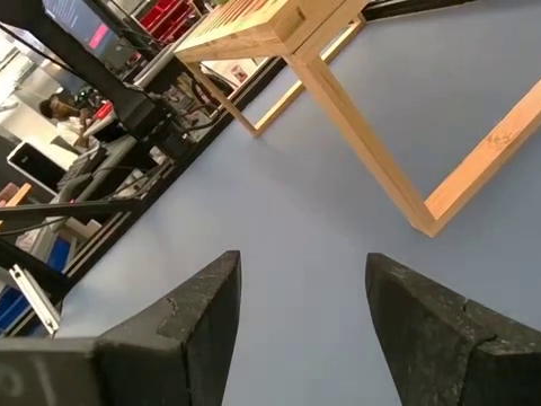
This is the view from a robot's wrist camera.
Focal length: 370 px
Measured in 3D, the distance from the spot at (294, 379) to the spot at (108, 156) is 1.05 m.
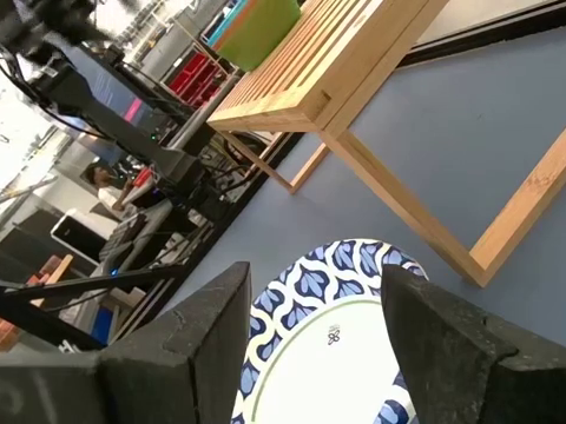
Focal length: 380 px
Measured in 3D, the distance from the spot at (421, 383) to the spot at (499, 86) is 0.36 m.
